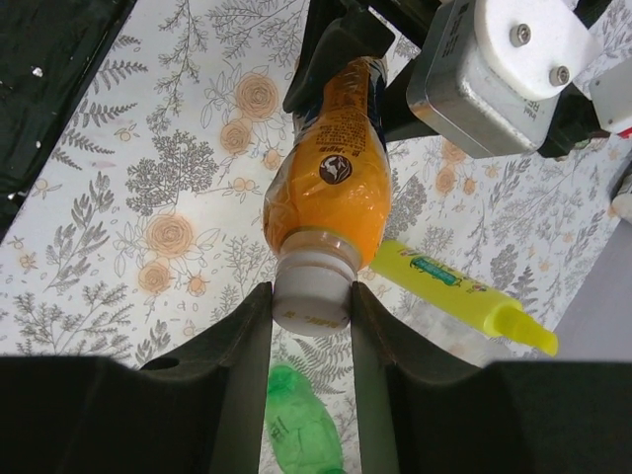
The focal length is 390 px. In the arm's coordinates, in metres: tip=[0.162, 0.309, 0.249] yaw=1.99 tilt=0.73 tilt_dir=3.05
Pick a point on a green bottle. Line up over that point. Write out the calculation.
Green bottle: pixel (301, 425)
Going straight down, the gripper lands at: (312, 291)
Offset right in the image ≈ 0.051 m, after correcting for the viewing angle (in raw pixels, the point is left of the landing spot)
Offset up in the image ≈ -0.190 m
Image right, in the arm's axes = (cos(yaw), sin(yaw)) = (cos(1.99), sin(1.99)) = (-0.407, 0.913)
Image up, in the arm's axes = (-sin(yaw), cos(yaw)) = (-0.913, -0.407)
Move = offset right × image right + offset up × image up = 0.051 × (-0.407, 0.913) + (-0.190) × (-0.913, -0.407) = (0.153, 0.124) m
Goal = tip + move = (0.162, 0.309) + (0.153, 0.124) = (0.315, 0.433) m
Length of the move = √(0.153² + 0.124²) = 0.197 m
Lined up before moving (within 0.02 m)? 0.197 ≥ 0.02, so no
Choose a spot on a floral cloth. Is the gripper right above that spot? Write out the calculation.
Floral cloth: pixel (148, 197)
Going straight down, the gripper lands at: (312, 291)
Offset right in the image ≈ -0.055 m
Offset up in the image ≈ 0.009 m
Image right, in the arm's axes = (cos(yaw), sin(yaw)) = (cos(1.99), sin(1.99)) = (-0.407, 0.913)
Image up, in the arm's axes = (-sin(yaw), cos(yaw)) = (-0.913, -0.407)
Move = offset right × image right + offset up × image up = -0.055 × (-0.407, 0.913) + 0.009 × (-0.913, -0.407) = (0.014, -0.054) m
Goal = tip + move = (0.162, 0.309) + (0.014, -0.054) = (0.176, 0.255) m
Length of the move = √(0.014² + (-0.054)²) = 0.056 m
Lined up (within 0.02 m)? 0.056 ≥ 0.02, so no
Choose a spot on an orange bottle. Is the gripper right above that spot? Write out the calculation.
Orange bottle: pixel (331, 188)
Going straight down, the gripper lands at: (312, 291)
Offset right in the image ≈ 0.014 m
Offset up in the image ≈ 0.037 m
Image right, in the arm's axes = (cos(yaw), sin(yaw)) = (cos(1.99), sin(1.99)) = (-0.407, 0.913)
Image up, in the arm's axes = (-sin(yaw), cos(yaw)) = (-0.913, -0.407)
Move = offset right × image right + offset up × image up = 0.014 × (-0.407, 0.913) + 0.037 × (-0.913, -0.407) = (-0.039, -0.002) m
Goal = tip + move = (0.162, 0.309) + (-0.039, -0.002) = (0.123, 0.307) m
Length of the move = √((-0.039)² + (-0.002)²) = 0.039 m
Lined up (within 0.02 m)? 0.039 ≥ 0.02, so no
